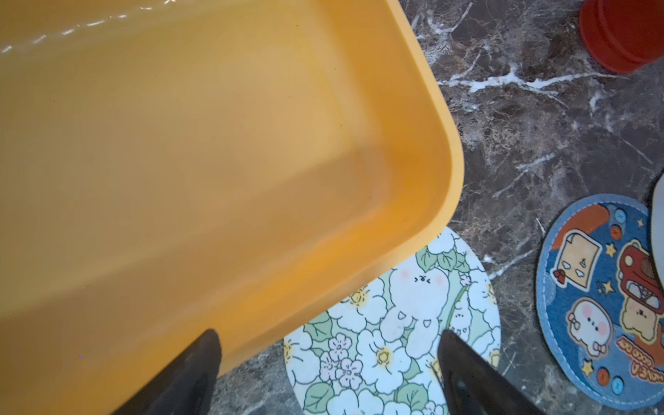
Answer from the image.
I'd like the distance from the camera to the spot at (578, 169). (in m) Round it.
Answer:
Close to 0.24 meters.
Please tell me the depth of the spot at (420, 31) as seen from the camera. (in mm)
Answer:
Roughly 229 millimeters from the viewpoint.
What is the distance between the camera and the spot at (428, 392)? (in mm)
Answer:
Roughly 192 millimeters from the viewpoint.
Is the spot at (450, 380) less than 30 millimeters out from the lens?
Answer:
No
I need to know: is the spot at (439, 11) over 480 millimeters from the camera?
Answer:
No
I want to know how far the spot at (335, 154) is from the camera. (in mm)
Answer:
Around 194 millimeters.
